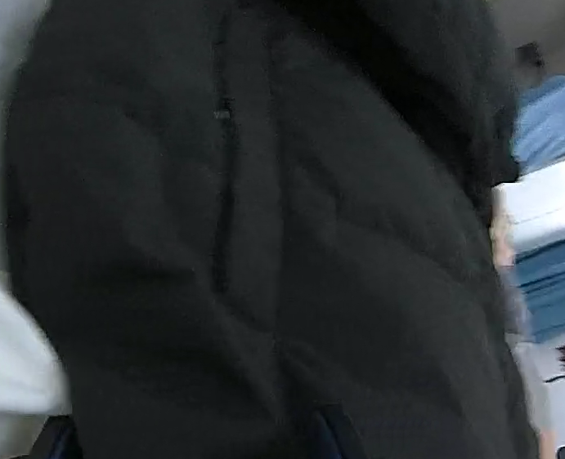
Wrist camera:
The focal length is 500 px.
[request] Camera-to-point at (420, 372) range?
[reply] Looks like 17.6 centimetres.
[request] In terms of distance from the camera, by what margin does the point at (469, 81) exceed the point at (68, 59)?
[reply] About 23.5 centimetres further away.
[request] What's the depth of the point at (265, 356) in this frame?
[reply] 14.4 centimetres or so.
